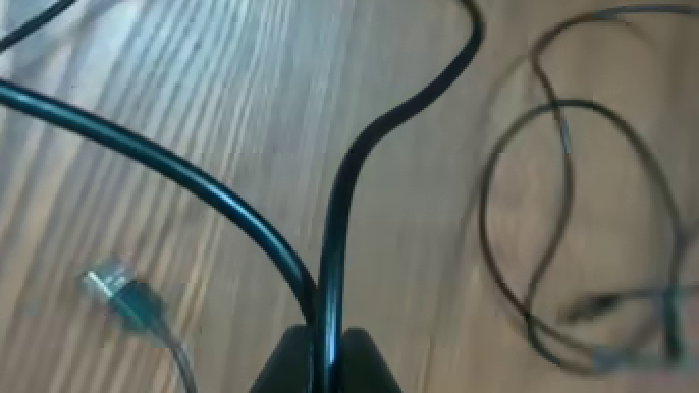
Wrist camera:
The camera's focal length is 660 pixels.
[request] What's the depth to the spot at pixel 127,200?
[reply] about 27.6cm
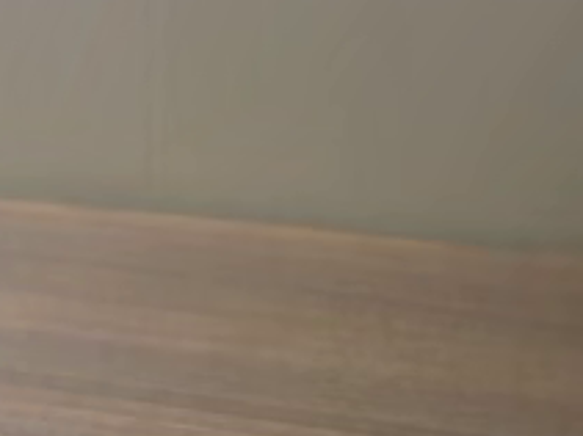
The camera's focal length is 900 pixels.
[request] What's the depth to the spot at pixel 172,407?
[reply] about 43.8cm
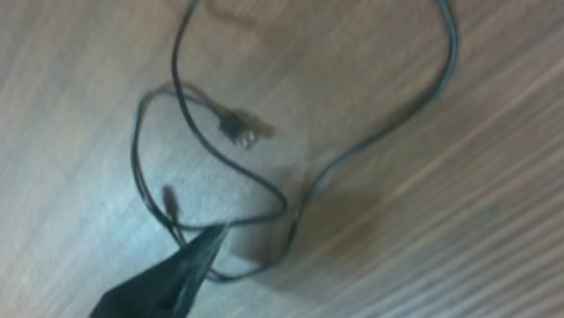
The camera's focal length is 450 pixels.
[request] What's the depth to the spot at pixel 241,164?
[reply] about 30.1cm
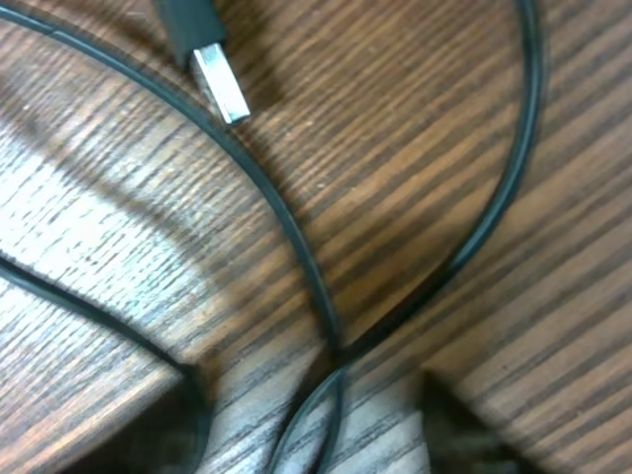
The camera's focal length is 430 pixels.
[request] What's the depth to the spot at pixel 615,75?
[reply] about 8.0cm
